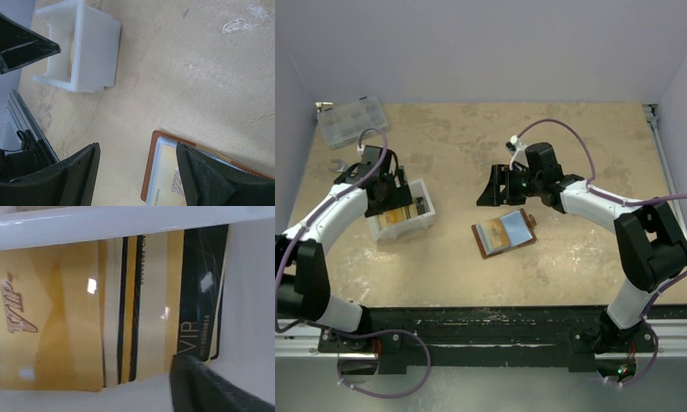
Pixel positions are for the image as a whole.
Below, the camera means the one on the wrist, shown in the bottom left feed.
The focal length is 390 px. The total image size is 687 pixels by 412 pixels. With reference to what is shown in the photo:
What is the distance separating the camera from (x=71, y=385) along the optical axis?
215mm

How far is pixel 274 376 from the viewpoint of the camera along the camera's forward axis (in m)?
0.189

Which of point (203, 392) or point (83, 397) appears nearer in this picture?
point (203, 392)

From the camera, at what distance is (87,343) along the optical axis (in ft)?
0.676

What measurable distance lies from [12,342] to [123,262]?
0.246 ft

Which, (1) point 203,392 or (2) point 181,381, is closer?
(1) point 203,392

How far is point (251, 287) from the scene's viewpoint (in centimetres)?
20.4

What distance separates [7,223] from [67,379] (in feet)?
0.382

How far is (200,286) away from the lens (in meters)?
0.216

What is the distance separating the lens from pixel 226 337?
0.235 m

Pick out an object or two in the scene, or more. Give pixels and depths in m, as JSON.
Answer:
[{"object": "gold VIP card", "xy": [25, 321], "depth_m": 0.202}]

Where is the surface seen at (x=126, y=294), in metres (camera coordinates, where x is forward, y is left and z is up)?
(0.199, 0.006, 0.007)

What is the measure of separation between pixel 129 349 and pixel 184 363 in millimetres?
67

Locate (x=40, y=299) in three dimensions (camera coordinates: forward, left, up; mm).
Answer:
(197, 50, 5)

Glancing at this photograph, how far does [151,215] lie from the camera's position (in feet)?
0.401

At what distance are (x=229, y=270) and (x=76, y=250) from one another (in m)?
0.088

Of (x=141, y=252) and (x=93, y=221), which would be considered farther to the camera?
(x=141, y=252)

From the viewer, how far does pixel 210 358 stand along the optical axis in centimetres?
23.9
